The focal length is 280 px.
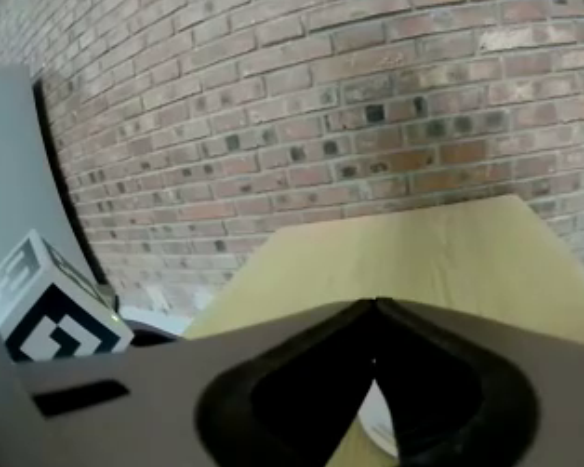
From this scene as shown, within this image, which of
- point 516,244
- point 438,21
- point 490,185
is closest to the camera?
point 516,244

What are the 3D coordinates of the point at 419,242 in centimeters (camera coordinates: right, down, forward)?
(23.4, 2.5, 49.4)

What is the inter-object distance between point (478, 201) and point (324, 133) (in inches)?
15.75

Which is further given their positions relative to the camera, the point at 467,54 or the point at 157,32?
the point at 157,32

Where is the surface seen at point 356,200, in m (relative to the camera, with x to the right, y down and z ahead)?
(0.155, -0.080, 0.677)

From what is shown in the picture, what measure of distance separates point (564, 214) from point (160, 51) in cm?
118.0

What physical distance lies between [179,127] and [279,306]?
0.597 metres

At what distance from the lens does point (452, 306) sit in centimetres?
32.9

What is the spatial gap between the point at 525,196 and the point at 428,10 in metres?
0.491

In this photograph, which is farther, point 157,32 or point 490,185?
point 157,32

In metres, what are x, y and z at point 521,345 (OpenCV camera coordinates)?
(0.062, 0.036, 0.063)

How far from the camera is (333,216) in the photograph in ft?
2.370

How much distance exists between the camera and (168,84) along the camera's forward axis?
730 millimetres

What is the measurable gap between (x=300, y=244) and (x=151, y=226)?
642mm

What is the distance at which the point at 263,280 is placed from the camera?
567 mm

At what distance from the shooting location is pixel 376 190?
644 millimetres

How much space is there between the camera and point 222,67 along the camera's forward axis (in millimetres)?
643

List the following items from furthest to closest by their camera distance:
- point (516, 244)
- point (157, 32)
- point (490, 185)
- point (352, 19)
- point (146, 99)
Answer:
point (146, 99) → point (157, 32) → point (490, 185) → point (352, 19) → point (516, 244)

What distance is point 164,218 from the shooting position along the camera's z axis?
3.206ft

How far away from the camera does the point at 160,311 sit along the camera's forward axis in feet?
4.211

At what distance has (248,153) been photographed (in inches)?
28.71

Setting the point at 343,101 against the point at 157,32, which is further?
the point at 157,32

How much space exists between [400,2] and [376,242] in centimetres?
51.1
